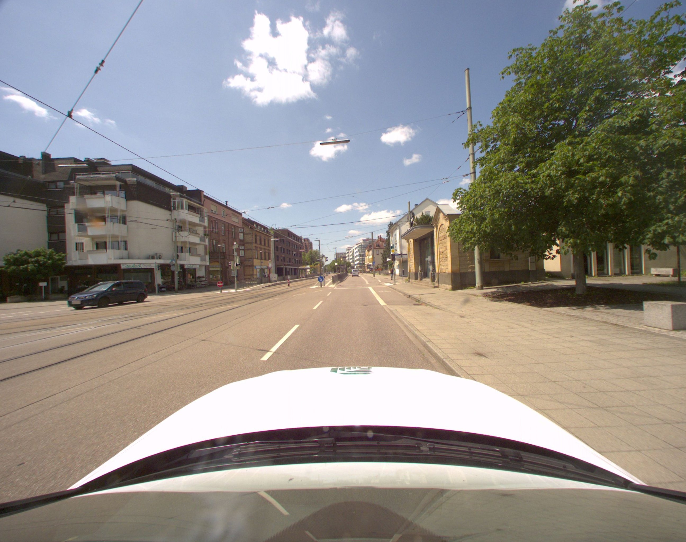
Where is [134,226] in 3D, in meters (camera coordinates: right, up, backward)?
(-23.02, 4.54, -27.67)

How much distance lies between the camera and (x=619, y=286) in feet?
38.3

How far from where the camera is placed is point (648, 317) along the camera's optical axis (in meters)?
5.27

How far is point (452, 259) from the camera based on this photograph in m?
15.2

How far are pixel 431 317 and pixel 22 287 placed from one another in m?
39.4

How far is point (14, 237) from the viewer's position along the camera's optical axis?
25204 mm

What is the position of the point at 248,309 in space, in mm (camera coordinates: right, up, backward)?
(-4549, -1808, -11757)

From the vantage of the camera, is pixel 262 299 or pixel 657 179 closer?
pixel 657 179

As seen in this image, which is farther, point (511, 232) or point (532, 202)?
point (532, 202)

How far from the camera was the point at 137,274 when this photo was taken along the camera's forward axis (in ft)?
94.7

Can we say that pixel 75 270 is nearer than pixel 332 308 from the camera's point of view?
No

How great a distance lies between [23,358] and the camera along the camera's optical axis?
525 centimetres

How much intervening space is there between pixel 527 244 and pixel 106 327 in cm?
1529

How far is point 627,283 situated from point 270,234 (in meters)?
70.9

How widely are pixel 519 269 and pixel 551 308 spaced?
8537 mm

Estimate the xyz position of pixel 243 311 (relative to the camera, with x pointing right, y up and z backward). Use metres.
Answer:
(-4.52, -1.79, -11.07)

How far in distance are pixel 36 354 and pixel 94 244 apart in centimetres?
3068

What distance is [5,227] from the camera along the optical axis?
2457cm

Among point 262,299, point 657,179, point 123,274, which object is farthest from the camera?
point 123,274

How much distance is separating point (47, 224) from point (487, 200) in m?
42.3

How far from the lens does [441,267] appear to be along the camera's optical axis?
17081 mm

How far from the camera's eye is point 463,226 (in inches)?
405

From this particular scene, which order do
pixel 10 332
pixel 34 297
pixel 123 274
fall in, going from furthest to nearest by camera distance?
1. pixel 123 274
2. pixel 34 297
3. pixel 10 332
